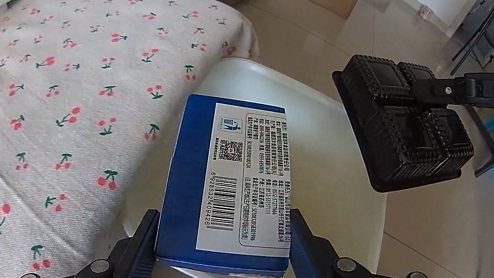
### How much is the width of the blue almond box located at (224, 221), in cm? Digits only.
5

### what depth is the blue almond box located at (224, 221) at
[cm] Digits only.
9

